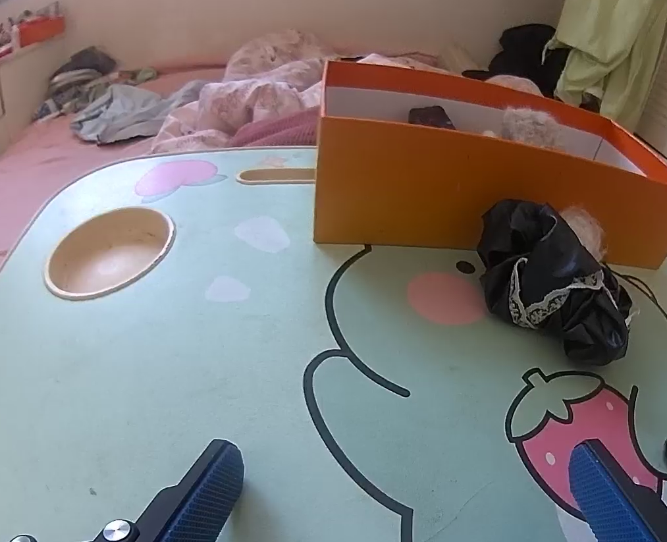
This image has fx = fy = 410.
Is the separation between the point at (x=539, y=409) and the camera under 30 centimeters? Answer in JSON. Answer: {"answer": true}
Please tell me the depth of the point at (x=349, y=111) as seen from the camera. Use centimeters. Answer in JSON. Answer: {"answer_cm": 27.4}
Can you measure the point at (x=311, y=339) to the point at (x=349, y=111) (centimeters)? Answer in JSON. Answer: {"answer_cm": 18.4}
